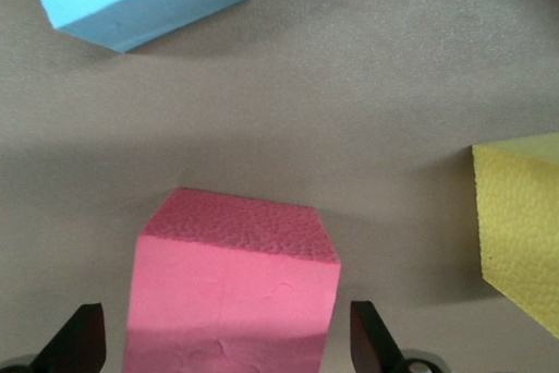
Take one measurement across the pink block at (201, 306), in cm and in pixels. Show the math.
True span ≈ 5.6 cm
Opposite edges: (131, 298), (328, 322)
Apparent span = sqrt((328 - 131)^2 + (322 - 298)^2) = 198 px
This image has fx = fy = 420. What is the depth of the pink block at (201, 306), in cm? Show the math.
Distance from the camera = focal length * true span / apparent span = 420 * 5.6 / 198 = 11.9 cm
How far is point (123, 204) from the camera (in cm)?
18.0
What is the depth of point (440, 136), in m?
0.174
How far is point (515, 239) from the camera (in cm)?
14.8
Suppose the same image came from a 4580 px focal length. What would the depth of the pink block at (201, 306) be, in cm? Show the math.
Distance from the camera = focal length * true span / apparent span = 4580 * 5.6 / 198 = 129.5 cm
